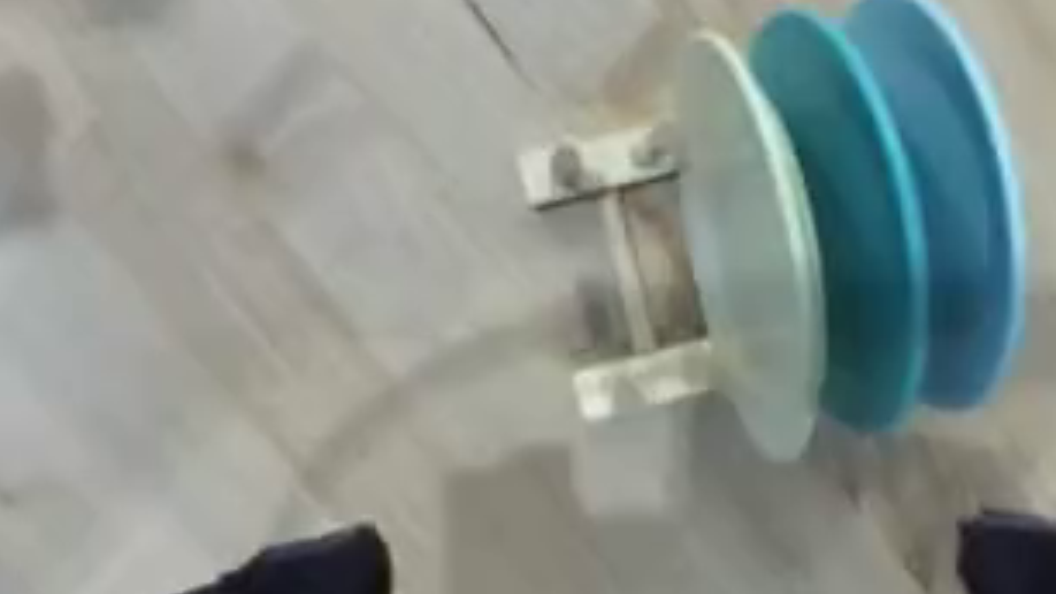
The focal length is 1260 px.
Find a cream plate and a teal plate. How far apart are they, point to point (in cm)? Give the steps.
Cream plate: pixel (754, 246), depth ~ 32.0 cm
Teal plate: pixel (854, 198), depth ~ 30.7 cm
Difference across the image ~ 2.5 cm
Depth difference = 32.0 - 30.7 = 1.3 cm
Distance = sqrt(difference across the image**2 + depth difference**2) = sqrt(2.5**2 + 1.3**2) = 2.8 cm
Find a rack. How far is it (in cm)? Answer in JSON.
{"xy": [636, 264], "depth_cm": 39.9}
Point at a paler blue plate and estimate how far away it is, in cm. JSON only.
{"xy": [961, 181], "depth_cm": 30.5}
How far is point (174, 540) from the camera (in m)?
0.401
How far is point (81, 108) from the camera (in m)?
0.382
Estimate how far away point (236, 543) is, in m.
0.405
